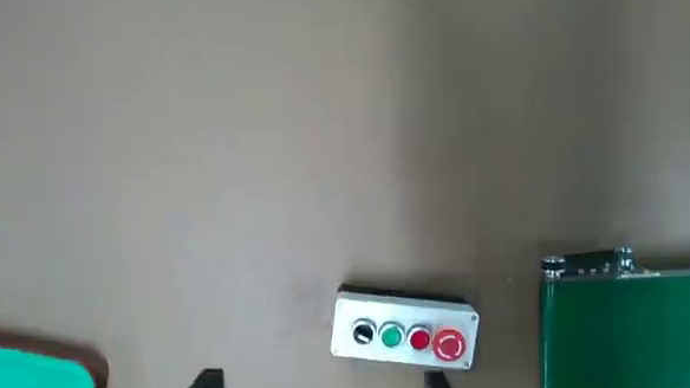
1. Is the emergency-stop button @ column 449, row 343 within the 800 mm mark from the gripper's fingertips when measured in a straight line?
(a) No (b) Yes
(b) Yes
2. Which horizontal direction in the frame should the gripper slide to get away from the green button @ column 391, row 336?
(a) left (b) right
(a) left
